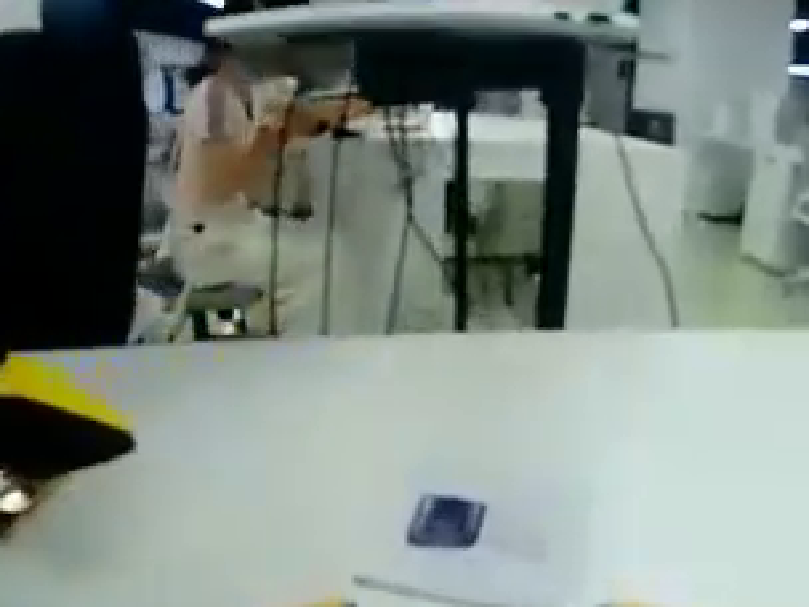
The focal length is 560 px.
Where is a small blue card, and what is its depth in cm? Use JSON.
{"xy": [451, 523], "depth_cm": 17.6}
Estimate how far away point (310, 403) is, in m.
0.24
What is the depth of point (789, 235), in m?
3.00
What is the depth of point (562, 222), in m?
0.58
